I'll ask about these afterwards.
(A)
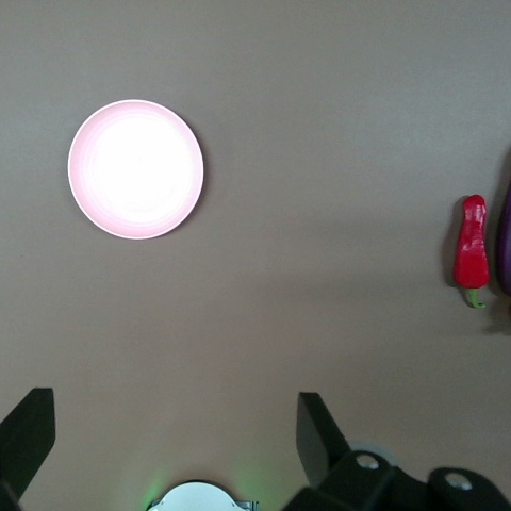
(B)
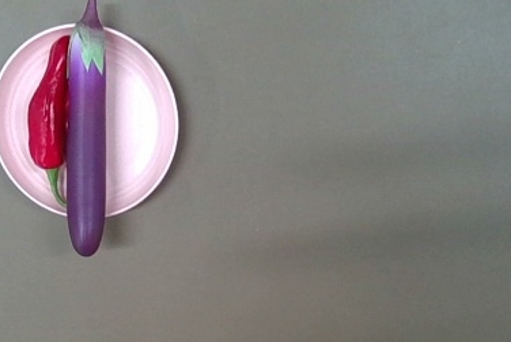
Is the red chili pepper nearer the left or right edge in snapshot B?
left
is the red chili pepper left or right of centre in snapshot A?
right
